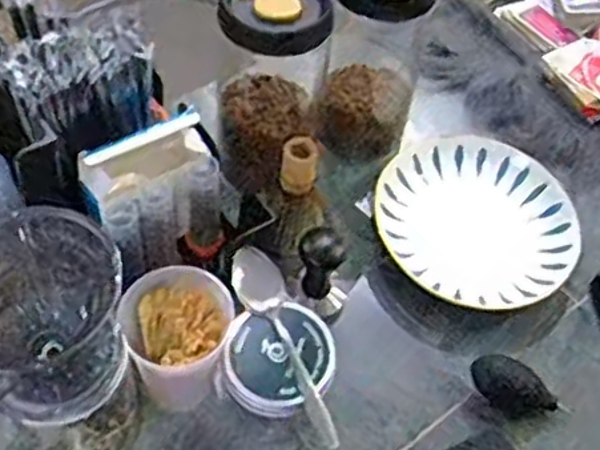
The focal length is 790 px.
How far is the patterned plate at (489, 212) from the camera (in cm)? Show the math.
Edge pixels: (374, 222), (580, 222)
True span: about 20.8 cm
Span in pixels = 580 - 374 = 206 px
Depth = focal length * true span / span in pixels = 790 * 20.8 / 206 = 79.8 cm
